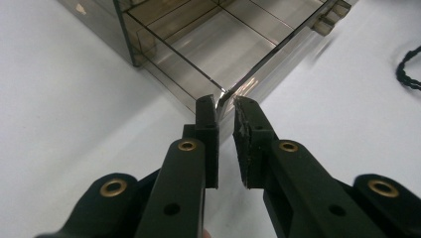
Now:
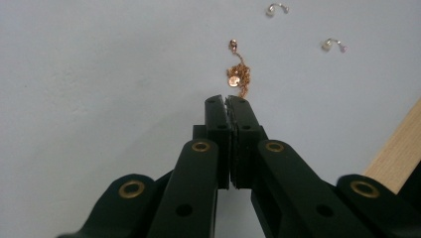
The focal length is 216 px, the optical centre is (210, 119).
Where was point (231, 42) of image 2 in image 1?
out of view
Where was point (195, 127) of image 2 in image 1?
on the gripper
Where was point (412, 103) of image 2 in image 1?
out of view
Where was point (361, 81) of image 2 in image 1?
out of view
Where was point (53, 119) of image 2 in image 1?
out of view
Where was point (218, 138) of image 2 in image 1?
on the gripper
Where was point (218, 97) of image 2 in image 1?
moved
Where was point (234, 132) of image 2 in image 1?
on the gripper
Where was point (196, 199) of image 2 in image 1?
on the gripper
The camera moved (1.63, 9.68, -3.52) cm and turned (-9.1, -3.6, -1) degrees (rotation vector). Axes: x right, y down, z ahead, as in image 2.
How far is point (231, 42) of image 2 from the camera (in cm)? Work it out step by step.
Match in image 1: out of view, so can't triangulate
Estimated depth ≈ 14.1 cm
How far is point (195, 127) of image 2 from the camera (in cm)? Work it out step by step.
Match in image 1: it moves with the camera, so can't triangulate
Estimated depth ≈ 9.6 cm
